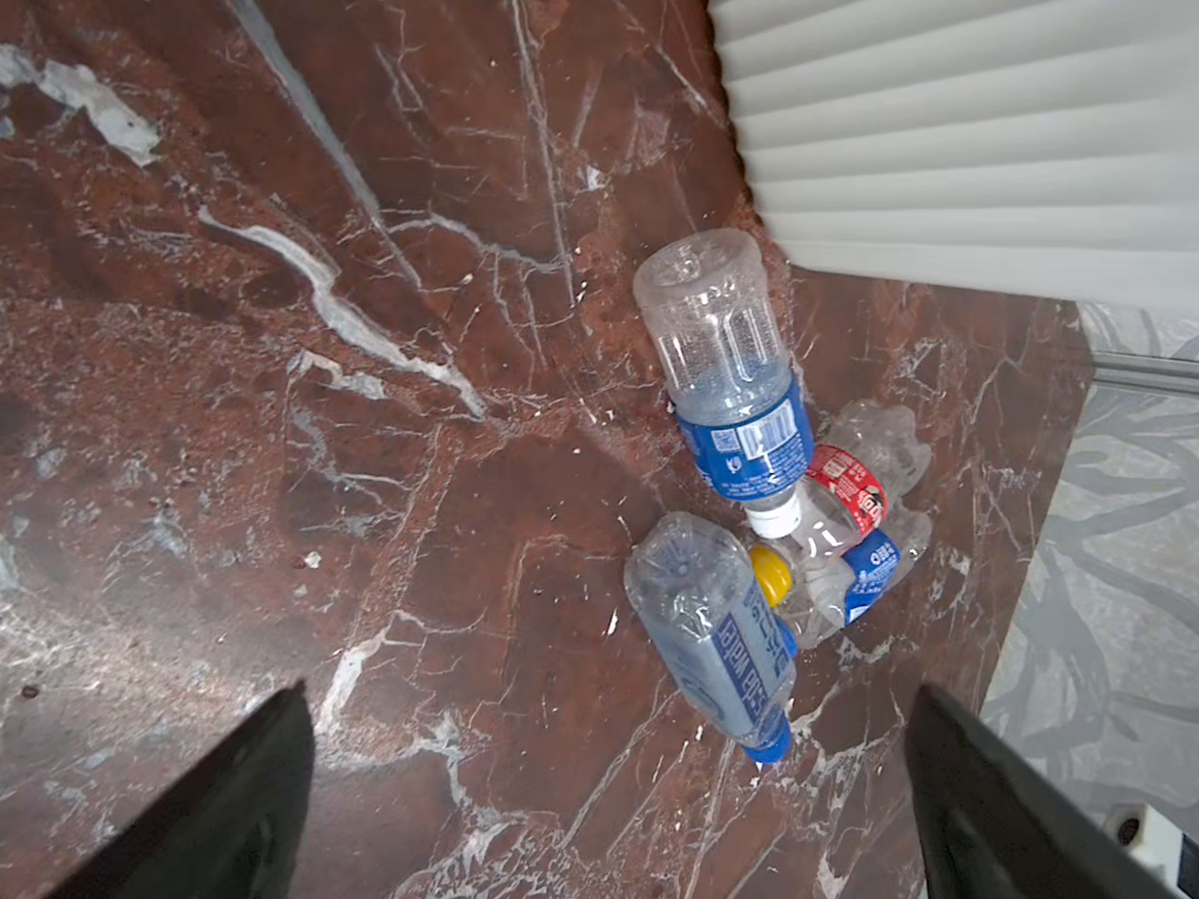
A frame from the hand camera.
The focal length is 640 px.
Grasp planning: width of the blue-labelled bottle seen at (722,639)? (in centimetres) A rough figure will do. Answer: 6 centimetres
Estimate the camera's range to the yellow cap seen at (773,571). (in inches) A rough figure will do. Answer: 14 inches
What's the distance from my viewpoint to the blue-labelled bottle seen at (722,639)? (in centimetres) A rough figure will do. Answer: 31 centimetres
